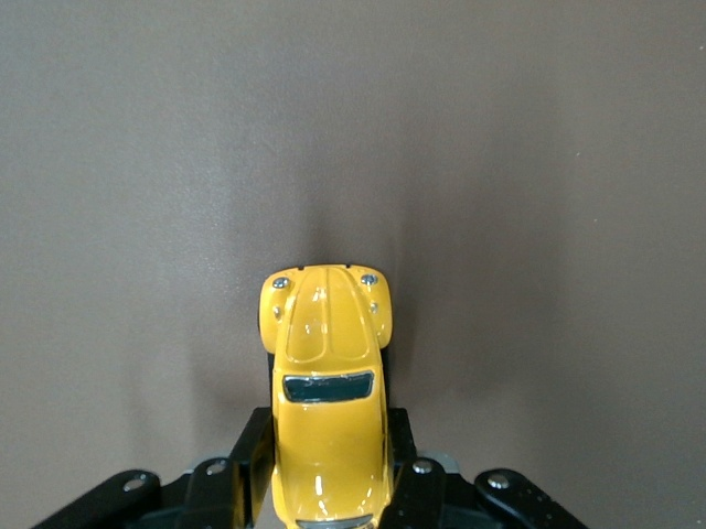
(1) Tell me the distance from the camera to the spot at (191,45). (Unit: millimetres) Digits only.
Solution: 153
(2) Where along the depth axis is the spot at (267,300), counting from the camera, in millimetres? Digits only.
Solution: 150
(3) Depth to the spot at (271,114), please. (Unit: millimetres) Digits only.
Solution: 157
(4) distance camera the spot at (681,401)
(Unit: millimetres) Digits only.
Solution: 182
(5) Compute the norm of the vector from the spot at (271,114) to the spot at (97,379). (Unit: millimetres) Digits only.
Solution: 119
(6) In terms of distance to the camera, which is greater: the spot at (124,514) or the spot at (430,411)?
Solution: spot at (430,411)
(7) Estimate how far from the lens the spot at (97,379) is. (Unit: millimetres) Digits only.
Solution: 160
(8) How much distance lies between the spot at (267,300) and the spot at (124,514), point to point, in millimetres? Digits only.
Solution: 73
